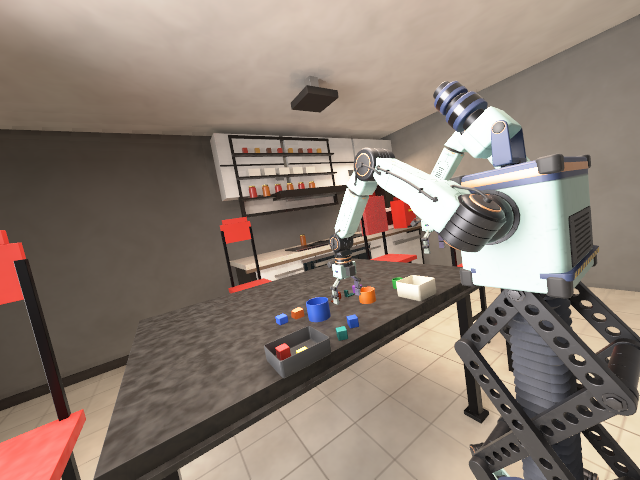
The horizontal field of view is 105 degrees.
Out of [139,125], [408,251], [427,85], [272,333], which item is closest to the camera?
[272,333]

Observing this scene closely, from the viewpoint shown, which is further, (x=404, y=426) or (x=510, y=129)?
(x=404, y=426)

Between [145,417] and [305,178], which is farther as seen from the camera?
[305,178]

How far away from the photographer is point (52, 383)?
90.6 centimetres

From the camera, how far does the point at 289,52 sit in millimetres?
2042

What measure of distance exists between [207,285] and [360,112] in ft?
10.718

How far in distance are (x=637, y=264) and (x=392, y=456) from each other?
3.344 meters

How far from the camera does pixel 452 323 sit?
8.630ft

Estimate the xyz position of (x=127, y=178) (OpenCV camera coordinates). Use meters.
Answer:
(-2.320, -0.741, 2.981)

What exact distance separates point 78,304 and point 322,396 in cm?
286.3

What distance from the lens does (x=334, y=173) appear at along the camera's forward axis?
13.171 feet

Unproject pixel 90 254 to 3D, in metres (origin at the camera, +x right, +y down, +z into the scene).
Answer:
(-2.593, 0.164, 2.793)

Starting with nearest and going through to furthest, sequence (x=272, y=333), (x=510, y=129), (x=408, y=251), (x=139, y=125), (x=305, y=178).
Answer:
1. (x=510, y=129)
2. (x=272, y=333)
3. (x=139, y=125)
4. (x=305, y=178)
5. (x=408, y=251)

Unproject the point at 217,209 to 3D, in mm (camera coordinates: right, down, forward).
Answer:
(-1461, -435, 3525)

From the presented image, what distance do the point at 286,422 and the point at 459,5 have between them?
325.6 cm

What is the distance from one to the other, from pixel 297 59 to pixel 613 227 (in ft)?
12.232

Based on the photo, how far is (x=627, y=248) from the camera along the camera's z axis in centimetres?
264.5

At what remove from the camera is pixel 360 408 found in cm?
170.7

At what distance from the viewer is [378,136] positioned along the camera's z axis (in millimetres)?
4895

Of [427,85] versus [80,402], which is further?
[427,85]

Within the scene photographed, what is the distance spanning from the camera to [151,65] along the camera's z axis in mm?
1927

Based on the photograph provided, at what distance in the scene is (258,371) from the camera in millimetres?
776

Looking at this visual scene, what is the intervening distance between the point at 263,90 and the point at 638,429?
359.0 cm
